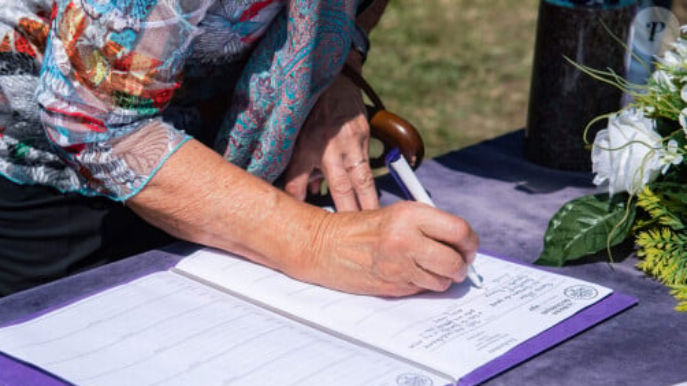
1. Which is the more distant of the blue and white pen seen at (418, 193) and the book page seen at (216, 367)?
The blue and white pen
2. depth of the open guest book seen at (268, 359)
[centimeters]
About 108.8 centimeters
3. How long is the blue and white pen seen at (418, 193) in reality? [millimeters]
About 136 millimeters
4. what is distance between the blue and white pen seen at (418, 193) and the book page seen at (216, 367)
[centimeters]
About 27.8 centimeters
